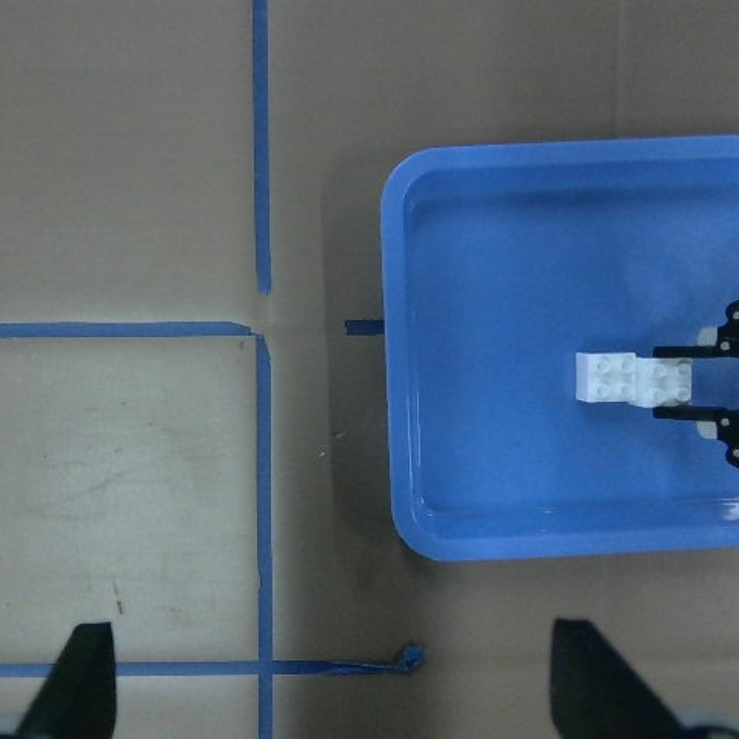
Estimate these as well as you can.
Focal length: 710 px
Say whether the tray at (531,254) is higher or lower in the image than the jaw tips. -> higher
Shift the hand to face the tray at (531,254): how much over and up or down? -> 15.5 centimetres to the right / 10.0 centimetres up
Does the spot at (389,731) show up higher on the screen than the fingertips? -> no
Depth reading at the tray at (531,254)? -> 48.4 centimetres
